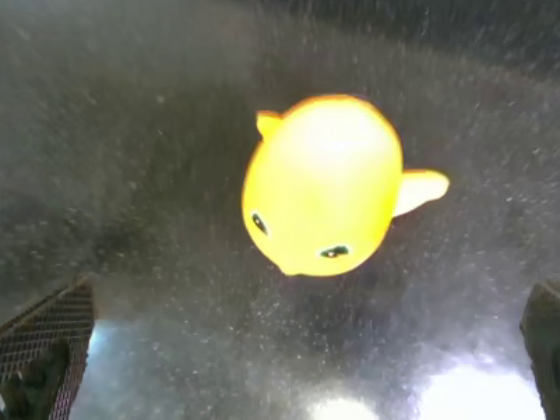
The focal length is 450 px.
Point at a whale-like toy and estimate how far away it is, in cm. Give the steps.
Pixel: (326, 186)
Endpoints: (251, 236), (389, 122)
Apparent size = sqrt((389 - 251)**2 + (236 - 122)**2) = 179 px
Real size ~ 7.0 cm
Distance = focal length * real size / apparent size = 450 * 7.0 / 179 = 17.6 cm
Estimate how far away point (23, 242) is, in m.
0.316
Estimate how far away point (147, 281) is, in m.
0.297
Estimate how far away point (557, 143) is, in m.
0.281
